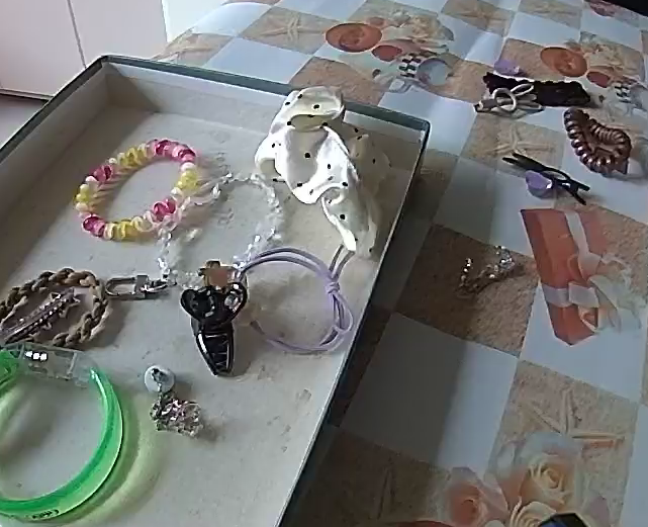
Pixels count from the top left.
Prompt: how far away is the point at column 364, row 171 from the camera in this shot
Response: 0.304 meters

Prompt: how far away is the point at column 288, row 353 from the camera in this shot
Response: 0.263 meters

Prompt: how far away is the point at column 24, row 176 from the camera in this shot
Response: 0.318 meters

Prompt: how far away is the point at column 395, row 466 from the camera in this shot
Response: 0.236 meters

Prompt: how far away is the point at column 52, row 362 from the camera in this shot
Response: 0.234 meters

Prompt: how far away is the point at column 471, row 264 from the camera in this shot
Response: 0.308 meters

